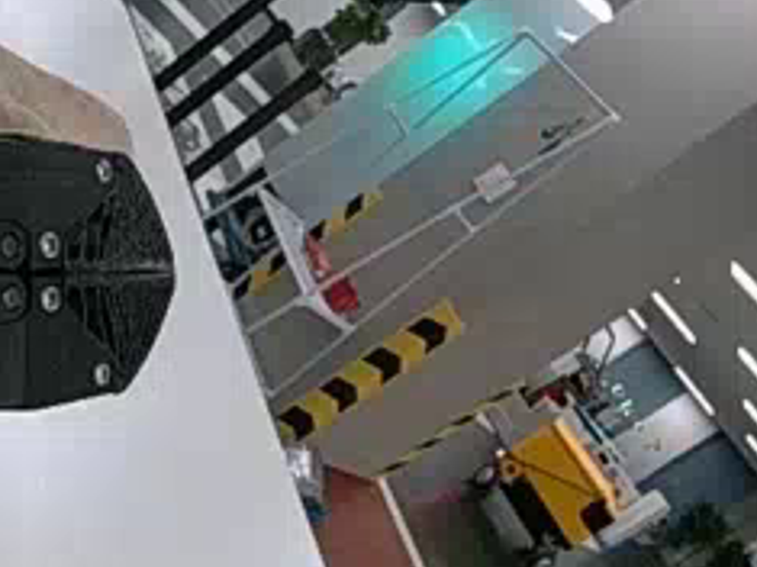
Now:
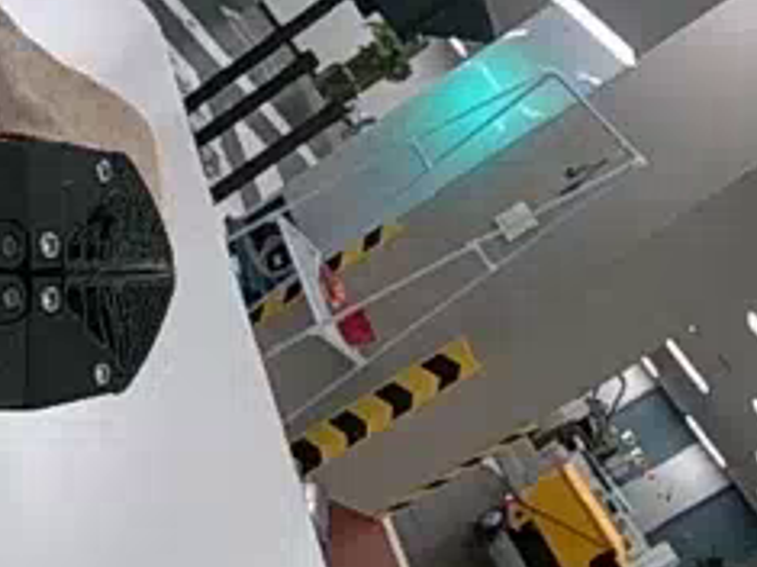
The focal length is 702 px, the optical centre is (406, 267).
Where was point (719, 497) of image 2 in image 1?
[708, 444]
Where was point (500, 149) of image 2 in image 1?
[478, 112]
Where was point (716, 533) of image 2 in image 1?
[706, 479]
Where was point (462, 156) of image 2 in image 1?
[440, 119]
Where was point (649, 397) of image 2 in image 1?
[638, 350]
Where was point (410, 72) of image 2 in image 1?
[389, 34]
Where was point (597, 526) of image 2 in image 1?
[588, 477]
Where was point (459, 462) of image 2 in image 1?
[451, 421]
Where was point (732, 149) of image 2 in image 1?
[706, 104]
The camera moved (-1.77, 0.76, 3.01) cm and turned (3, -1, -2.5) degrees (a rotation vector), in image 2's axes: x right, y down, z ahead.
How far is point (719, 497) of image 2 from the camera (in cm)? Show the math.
In image 1: (708, 444)
Lens distortion: small
Corrected for the turn = (708, 444) rotated by (-3, 1, 2.5) degrees = (718, 499)
Shift in y = 499 - 497 = 2 px, too small to triangulate
Depth by eye: about 1262.3 cm
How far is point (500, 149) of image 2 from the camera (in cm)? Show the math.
In image 1: (478, 112)
Lens distortion: small
Corrected for the turn = (478, 112) rotated by (-3, 1, 2.5) degrees = (495, 153)
Shift in x = 495 - 500 = -5 px, too small to triangulate
Depth by eye: about 269.3 cm
